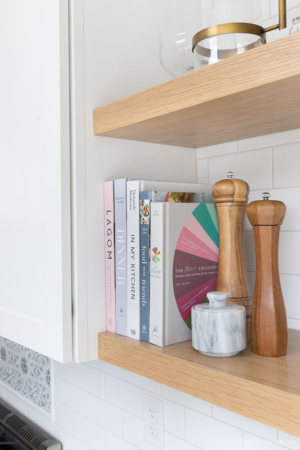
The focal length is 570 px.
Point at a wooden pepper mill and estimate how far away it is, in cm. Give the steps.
Position in the image: (232, 243)
Edge pixels: (228, 172), (247, 340)
Size in pixels = √((247 - 228)² + (340 - 172)²) = 169 px
Actual size ≈ 28.1 cm
Distance from the camera = focal length × actual size / size in pixels = 570 × 28.1 / 169 = 94.8 cm
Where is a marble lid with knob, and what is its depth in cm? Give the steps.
Position in the image: (217, 303)
Edge pixels: (192, 306), (243, 306)
Size in pixels = 243 - 192 = 51 px
Actual size ≈ 7.8 cm
Distance from the camera = focal length × actual size / size in pixels = 570 × 7.8 / 51 = 87.2 cm
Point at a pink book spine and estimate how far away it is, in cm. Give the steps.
Position in the image: (109, 255)
Edge pixels: (108, 181), (110, 331)
Size in pixels = √((110 - 108)² + (331 - 181)²) = 150 px
Actual size ≈ 27.1 cm
Distance from the camera = focal length × actual size / size in pixels = 570 × 27.1 / 150 = 103.0 cm
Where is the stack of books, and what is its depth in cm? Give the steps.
Position in the image: (158, 256)
Edge pixels: (152, 343), (164, 182)
Size in pixels = √((164 - 152)² + (343 - 182)²) = 161 px
Actual size ≈ 27.5 cm
Distance from the camera = focal length × actual size / size in pixels = 570 × 27.5 / 161 = 97.4 cm
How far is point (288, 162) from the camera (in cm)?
102.2
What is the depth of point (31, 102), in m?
1.088
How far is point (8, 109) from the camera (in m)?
1.177
